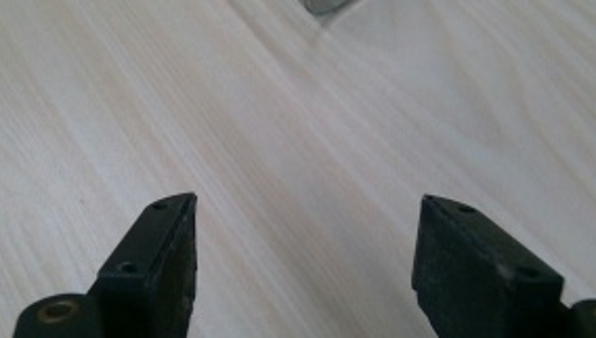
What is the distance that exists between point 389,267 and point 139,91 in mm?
125

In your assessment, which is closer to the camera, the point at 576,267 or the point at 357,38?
the point at 576,267

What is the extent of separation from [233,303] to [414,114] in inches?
3.97

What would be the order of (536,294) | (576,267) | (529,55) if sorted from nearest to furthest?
1. (536,294)
2. (576,267)
3. (529,55)

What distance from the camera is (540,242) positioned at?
0.17 m

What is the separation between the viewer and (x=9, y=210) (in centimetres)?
18.2

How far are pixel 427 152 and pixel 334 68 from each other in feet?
0.16

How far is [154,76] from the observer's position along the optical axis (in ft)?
0.64

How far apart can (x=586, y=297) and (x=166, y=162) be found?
0.16 m

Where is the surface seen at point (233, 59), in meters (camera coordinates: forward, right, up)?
(0.194, -0.027, 0.046)

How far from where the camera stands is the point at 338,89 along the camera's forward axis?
0.616 ft

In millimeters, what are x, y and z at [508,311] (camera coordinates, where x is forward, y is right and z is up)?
(72, 32, -22)

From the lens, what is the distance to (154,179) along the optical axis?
18.2 cm

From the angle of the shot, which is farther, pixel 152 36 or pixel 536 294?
pixel 152 36

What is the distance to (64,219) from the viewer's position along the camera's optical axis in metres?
0.18

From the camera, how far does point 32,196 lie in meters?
0.18

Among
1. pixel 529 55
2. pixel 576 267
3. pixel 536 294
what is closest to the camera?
pixel 536 294

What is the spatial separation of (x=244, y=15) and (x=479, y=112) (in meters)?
0.10

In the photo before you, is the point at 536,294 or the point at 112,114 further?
the point at 112,114

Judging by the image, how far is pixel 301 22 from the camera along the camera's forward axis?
7.73 inches

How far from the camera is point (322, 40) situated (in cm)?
19.4

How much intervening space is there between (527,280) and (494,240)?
0.01m

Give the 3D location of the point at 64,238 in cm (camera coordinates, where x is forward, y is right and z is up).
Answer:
(17.8, -9.6, -2.8)
